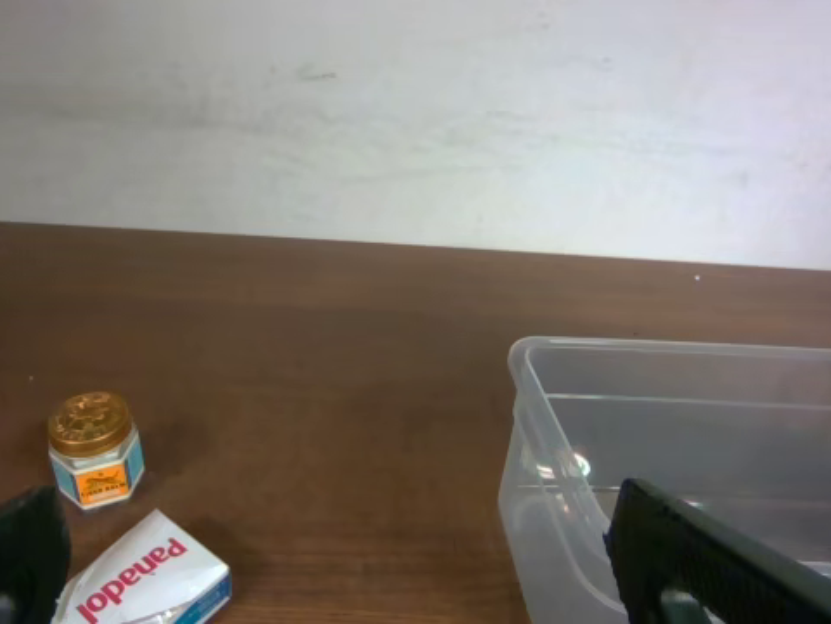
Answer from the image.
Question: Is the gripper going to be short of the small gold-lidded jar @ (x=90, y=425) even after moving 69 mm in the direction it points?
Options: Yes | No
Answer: Yes

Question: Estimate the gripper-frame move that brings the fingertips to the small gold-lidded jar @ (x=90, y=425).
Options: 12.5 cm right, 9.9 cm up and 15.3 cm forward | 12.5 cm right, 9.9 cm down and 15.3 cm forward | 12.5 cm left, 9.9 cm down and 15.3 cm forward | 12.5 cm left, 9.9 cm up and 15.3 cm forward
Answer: 12.5 cm left, 9.9 cm down and 15.3 cm forward

